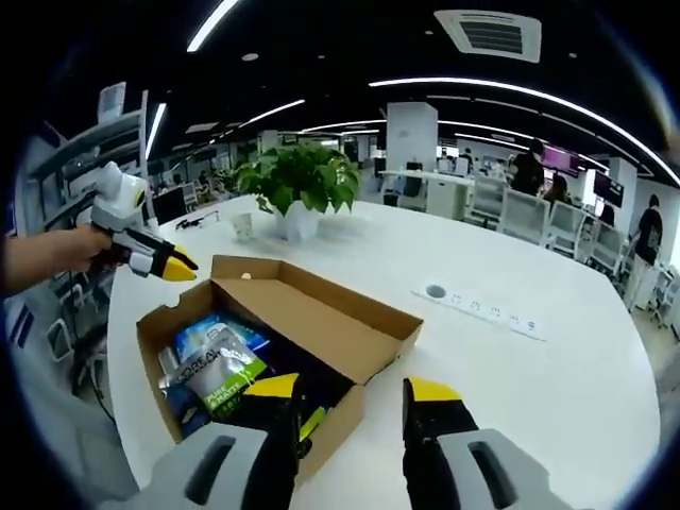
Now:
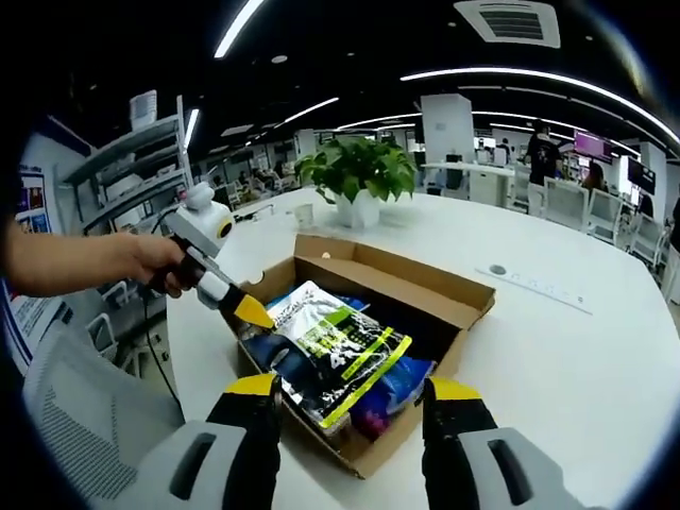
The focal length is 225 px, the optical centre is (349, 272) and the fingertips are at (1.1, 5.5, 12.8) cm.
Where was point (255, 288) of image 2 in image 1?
[171, 313]
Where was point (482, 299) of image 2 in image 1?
[407, 331]
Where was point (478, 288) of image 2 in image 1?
[404, 319]
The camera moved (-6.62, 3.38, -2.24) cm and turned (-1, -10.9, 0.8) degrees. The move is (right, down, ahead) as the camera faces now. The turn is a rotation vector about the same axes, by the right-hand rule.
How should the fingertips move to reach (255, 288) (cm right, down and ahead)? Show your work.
Same point in image 1: (171, 313)
Lens distortion: too large to triangulate
Depth ≈ 32.8 cm
Right of the camera ≈ -14.7 cm
Down from the camera ≈ 2.4 cm
From the fingertips = (right, down, depth) − fingertips = (-14.7, 2.4, 32.8) − (1.1, 5.5, 12.8) = (-15.8, -3.1, 20.0) cm
Between the fingers? no
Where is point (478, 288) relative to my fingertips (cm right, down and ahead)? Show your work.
Same point in image 1: (404, 319)
Lens distortion: significant, but it mostly cancels in the depth
With the camera's turn undone = (404, 319) rotated by (1, 10.9, -0.8) degrees = (453, 317)
Disparity in y = 317 − 288 = 29 px
Pixels from centre = 317 − 272 = 45 px
Depth = (focal length × move down − pixels from centre × move ahead) ÷ disparity = (225 × 3.38 − 45 × (-2.24)) ÷ 29 = (760.5 − (-100.8)) ÷ 29 = 861.3 ÷ 29 = 29.7 cm
Right of the camera ≈ 19.2 cm
Down from the camera ≈ 2.3 cm
From the fingertips = (right, down, depth) − fingertips = (19.2, 2.3, 29.7) − (1.1, 5.5, 12.8) = (18.1, -3.2, 16.9) cm
Between the fingers? no
